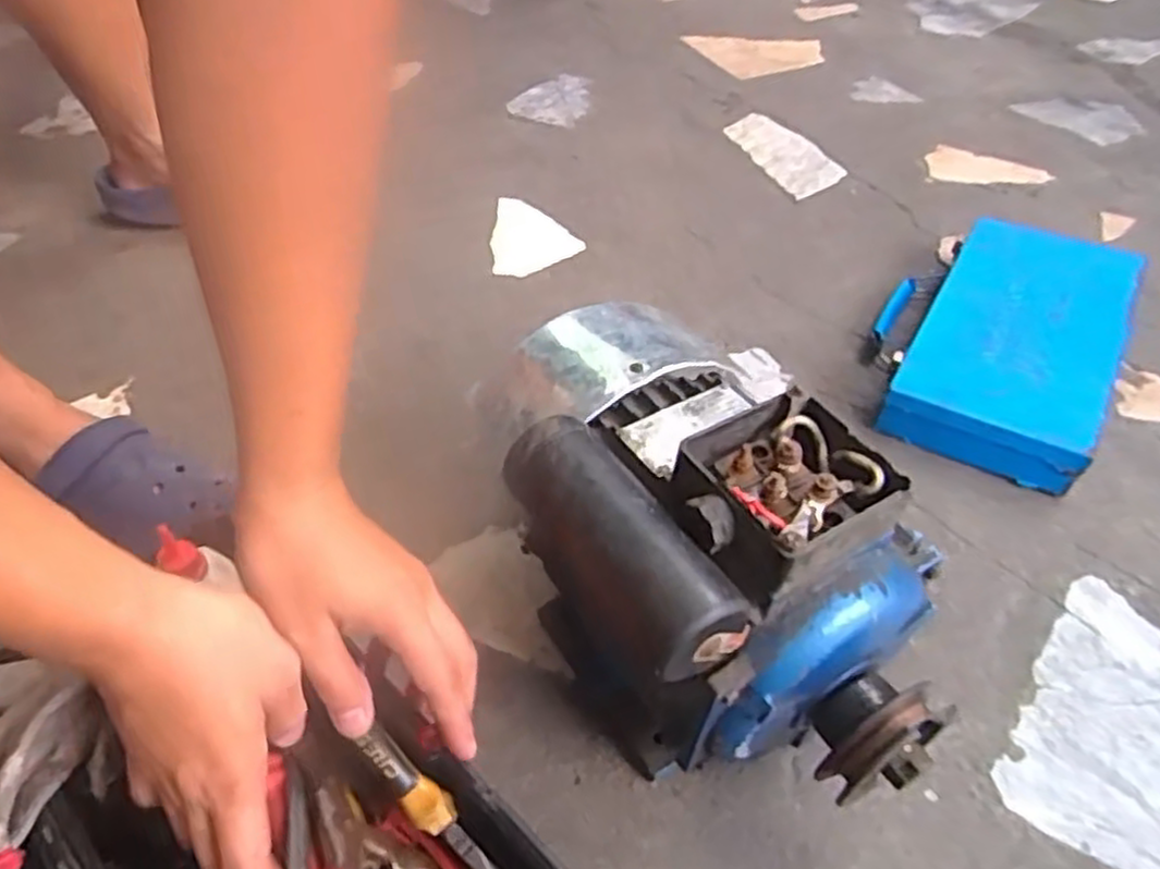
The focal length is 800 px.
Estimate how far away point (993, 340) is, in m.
0.688
